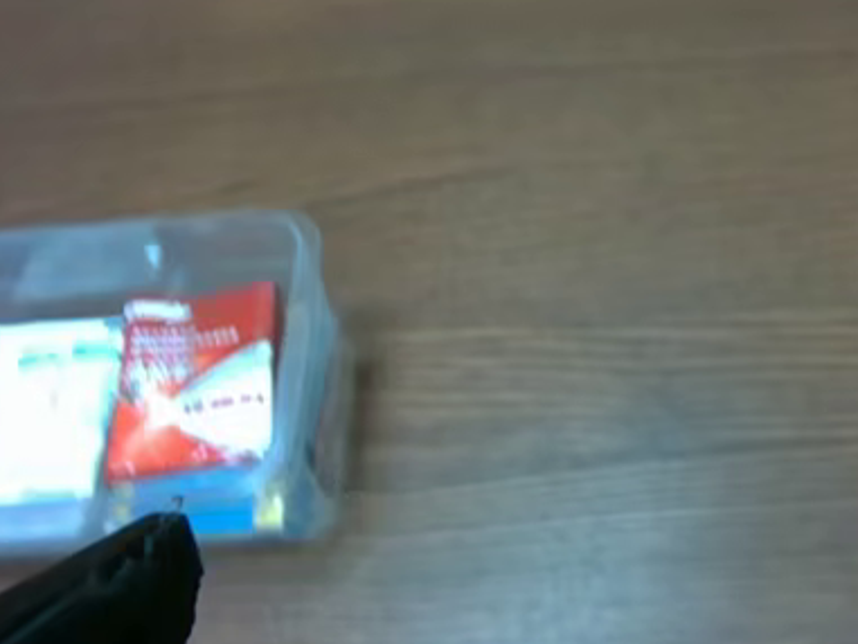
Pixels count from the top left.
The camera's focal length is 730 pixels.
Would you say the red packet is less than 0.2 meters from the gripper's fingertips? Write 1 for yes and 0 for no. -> 0
